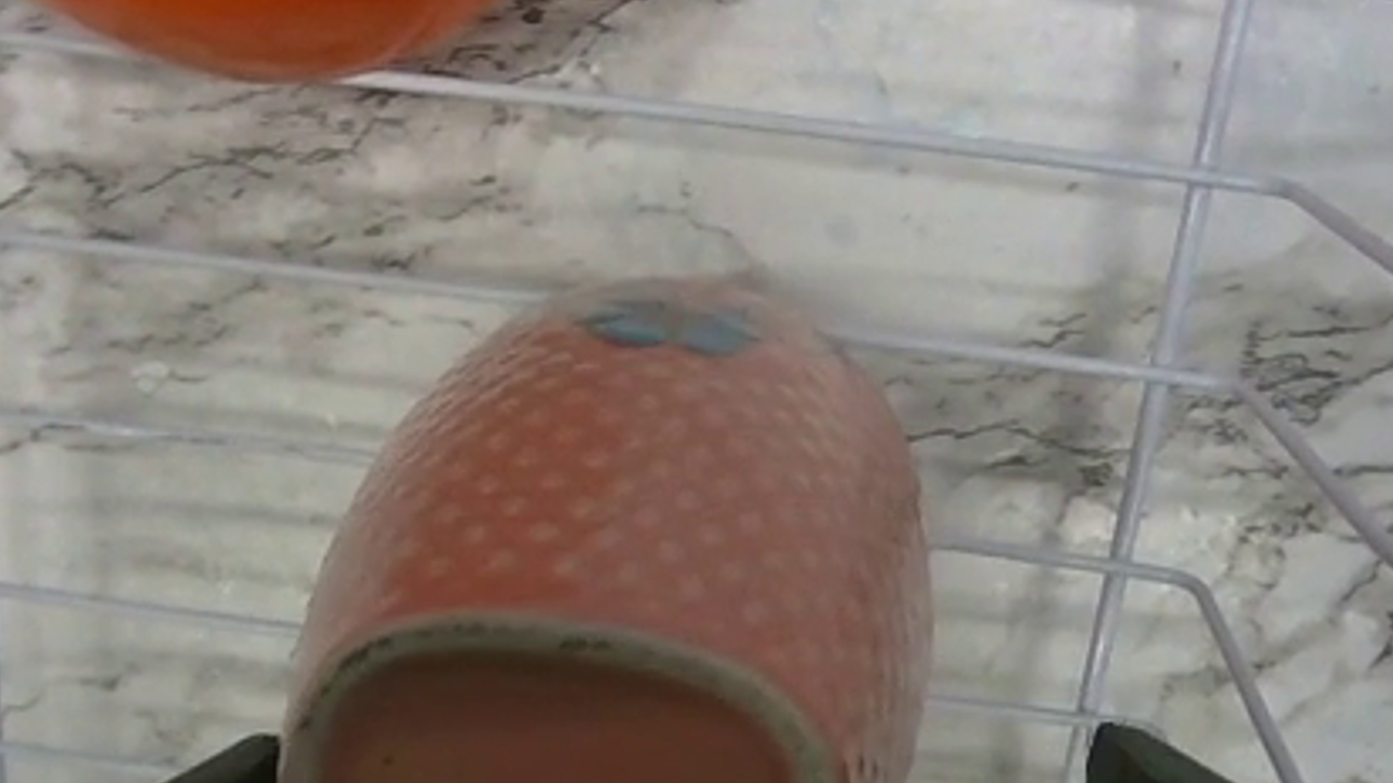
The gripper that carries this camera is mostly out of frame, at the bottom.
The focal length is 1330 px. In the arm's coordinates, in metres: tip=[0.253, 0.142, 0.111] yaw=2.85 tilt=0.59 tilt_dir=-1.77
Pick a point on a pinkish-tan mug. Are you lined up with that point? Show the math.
Pinkish-tan mug: at (612, 666)
Spot straight below the gripper: (690, 766)
Gap right in the image ~ -0.003 m
Gap up in the image ~ 0.022 m
Image right, in the arm's axes = (cos(yaw), sin(yaw)) = (cos(2.85), sin(2.85)) = (-0.958, 0.287)
Image up, in the arm's axes = (-sin(yaw), cos(yaw)) = (-0.287, -0.958)
Move = gap right * image right + gap up * image up = -0.003 * (-0.958, 0.287) + 0.022 * (-0.287, -0.958) = (-0.003, -0.022) m
New position = tip + move = (0.253, 0.142) + (-0.003, -0.022) = (0.250, 0.120) m
Distance to move = sqrt((-0.003)**2 + (-0.022)**2) = 0.022 m
Lined up (within 0.02 m)? 0.022 >= 0.02, so no
